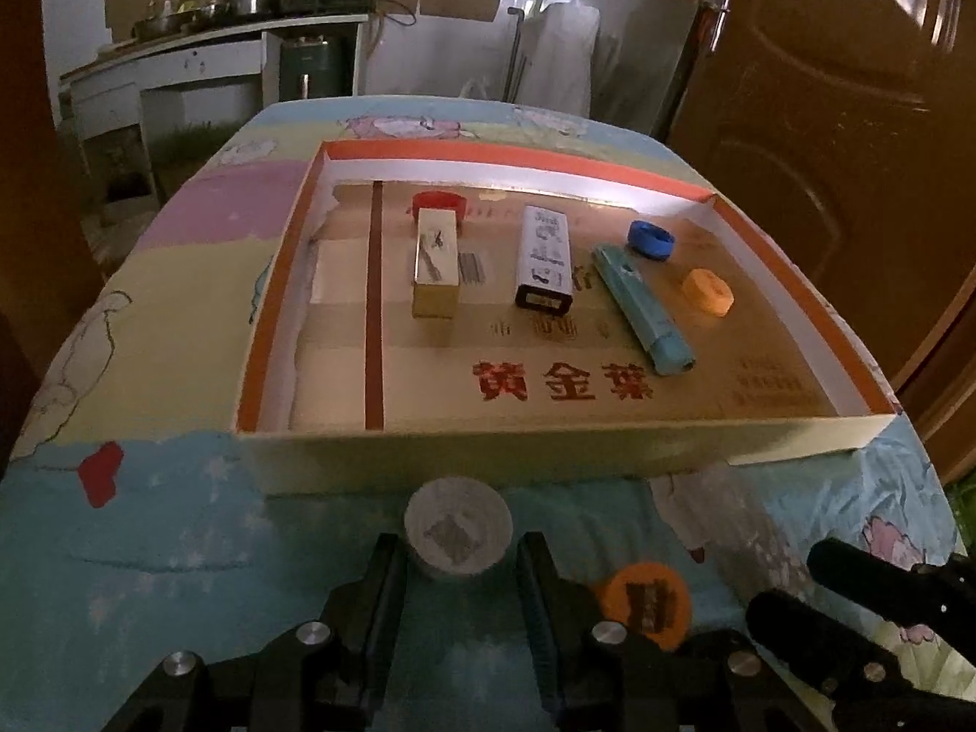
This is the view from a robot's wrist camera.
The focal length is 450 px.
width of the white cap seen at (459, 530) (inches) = 1
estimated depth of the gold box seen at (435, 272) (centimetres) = 17
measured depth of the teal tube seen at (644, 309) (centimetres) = 19
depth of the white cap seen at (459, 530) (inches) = 5
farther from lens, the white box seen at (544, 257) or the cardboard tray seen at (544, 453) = white box
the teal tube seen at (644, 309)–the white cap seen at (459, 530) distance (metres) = 0.14
